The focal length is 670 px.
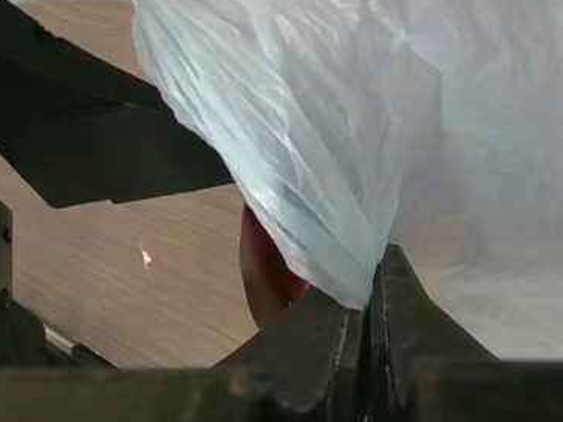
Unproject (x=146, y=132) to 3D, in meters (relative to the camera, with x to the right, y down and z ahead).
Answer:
(-0.036, -0.022, 0.190)

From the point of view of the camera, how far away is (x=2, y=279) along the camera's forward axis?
202 millimetres

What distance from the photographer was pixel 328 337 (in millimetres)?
91

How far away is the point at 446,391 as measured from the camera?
0.111 feet

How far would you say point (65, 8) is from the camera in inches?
22.97

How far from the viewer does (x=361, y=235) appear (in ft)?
0.41

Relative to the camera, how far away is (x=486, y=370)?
3.4cm

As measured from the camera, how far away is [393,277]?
0.375ft

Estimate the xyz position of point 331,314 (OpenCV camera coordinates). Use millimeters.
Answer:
(8, 15, 100)

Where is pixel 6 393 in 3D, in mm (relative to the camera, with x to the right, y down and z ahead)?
(-14, 9, 37)

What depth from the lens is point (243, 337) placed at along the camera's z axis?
496 millimetres

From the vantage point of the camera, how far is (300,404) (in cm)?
4.4
